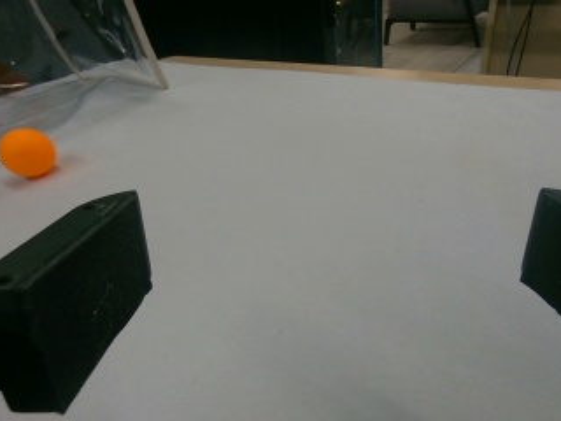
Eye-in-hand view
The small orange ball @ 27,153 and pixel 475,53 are 121.4 inches apart.
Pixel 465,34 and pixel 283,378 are 148.1 inches apart.
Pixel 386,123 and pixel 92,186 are 9.8 inches apart.
